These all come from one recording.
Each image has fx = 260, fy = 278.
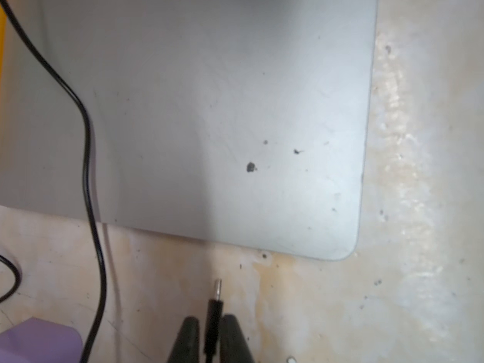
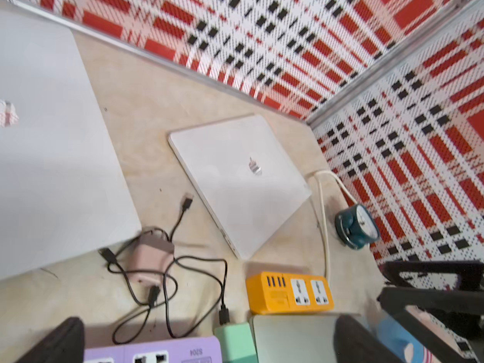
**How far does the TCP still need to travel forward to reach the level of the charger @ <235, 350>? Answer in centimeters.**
11.3 centimeters from the fingertips.

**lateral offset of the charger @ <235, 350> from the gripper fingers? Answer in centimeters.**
Best guess: 3.2 centimeters right.

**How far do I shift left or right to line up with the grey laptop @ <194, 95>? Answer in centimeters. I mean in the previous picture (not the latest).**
About 0.6 centimeters left, I think.

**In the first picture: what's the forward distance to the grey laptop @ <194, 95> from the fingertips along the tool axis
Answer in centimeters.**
6.6 centimeters in the pointing direction.

